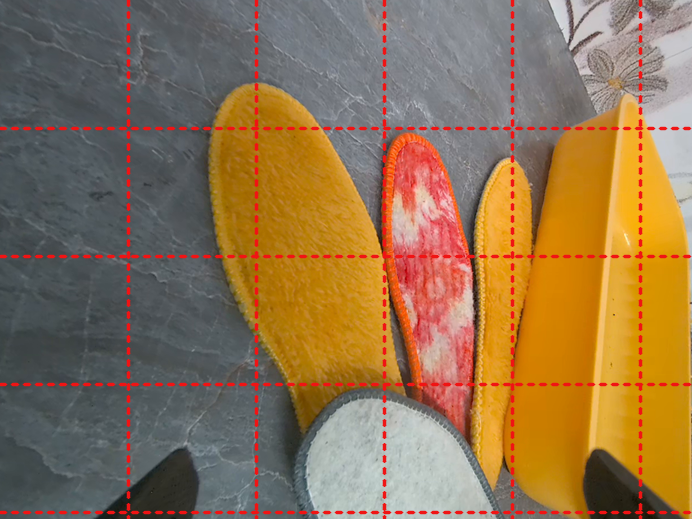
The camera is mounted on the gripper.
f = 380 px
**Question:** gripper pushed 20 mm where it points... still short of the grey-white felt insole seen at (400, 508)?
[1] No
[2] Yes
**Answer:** [2] Yes

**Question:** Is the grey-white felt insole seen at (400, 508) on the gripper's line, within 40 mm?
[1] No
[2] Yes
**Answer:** [1] No

